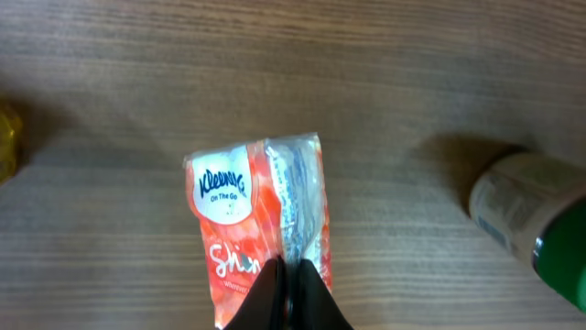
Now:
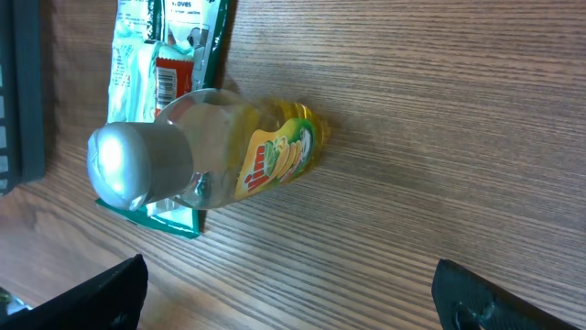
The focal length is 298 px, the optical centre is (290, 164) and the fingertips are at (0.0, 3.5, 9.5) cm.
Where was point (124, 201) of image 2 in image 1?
out of view
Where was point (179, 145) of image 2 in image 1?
out of view
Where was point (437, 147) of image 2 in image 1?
[161, 119]
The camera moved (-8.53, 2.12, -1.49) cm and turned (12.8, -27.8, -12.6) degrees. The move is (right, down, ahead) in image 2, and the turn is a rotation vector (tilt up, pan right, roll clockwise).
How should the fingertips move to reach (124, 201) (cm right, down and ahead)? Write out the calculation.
Same point in image 1: out of view, so can't triangulate
Estimated depth ~ 9.9 cm
Right of the camera = (x - centre x) * depth / focal length = (124 - 290) * 9.9 / 298 = -5.5 cm
Down from the camera = (y - centre y) * depth / focal length = (201 - 164) * 9.9 / 298 = 1.2 cm
Offset = (right, down, depth) - fingertips = (-5.5, 1.2, 9.9) - (0.0, 3.5, 9.5) = (-5.5, -2.3, 0.4) cm
Between the fingers? no
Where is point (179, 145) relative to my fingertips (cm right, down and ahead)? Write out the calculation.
Same point in image 1: out of view, so can't triangulate
Estimated depth ~ 11.2 cm
Right of the camera = (x - centre x) * depth / focal length = (179 - 290) * 11.2 / 298 = -4.2 cm
Down from the camera = (y - centre y) * depth / focal length = (145 - 164) * 11.2 / 298 = -0.7 cm
Offset = (right, down, depth) - fingertips = (-4.2, -0.7, 11.2) - (0.0, 3.5, 9.5) = (-4.2, -4.2, 1.7) cm
Between the fingers? no
